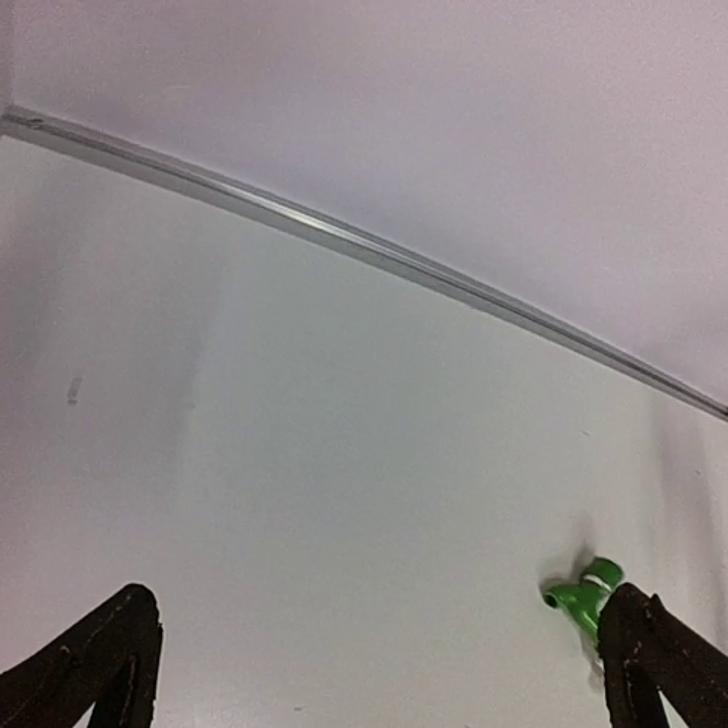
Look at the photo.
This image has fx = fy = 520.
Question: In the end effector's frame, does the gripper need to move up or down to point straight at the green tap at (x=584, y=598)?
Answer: down

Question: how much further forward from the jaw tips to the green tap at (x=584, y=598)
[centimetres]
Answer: 21.8

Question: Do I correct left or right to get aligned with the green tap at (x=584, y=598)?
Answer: right

